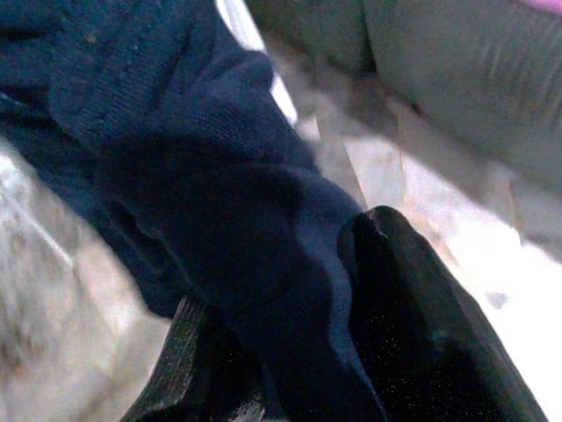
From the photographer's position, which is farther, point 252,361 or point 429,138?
point 429,138

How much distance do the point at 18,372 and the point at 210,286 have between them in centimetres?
112.1

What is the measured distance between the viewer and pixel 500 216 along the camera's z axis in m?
0.766

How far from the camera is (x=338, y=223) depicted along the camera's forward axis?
0.082 meters

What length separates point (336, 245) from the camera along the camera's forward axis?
0.257 feet

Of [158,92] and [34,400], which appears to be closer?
[158,92]

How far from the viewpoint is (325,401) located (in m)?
0.061

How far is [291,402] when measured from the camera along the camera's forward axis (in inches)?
2.46

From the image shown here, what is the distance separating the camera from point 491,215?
77.2 centimetres

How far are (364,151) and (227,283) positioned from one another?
932 mm

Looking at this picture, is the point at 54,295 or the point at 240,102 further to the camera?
the point at 54,295

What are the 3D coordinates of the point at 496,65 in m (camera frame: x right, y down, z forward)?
(0.349, -0.231, 0.572)

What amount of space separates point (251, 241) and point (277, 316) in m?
0.014

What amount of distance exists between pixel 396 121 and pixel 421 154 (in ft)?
0.442

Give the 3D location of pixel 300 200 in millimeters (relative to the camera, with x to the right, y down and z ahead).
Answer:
(4, -2, 75)

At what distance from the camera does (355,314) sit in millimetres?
73

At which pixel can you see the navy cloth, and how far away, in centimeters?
[219, 202], 6.6 centimeters

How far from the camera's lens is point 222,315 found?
0.065 metres
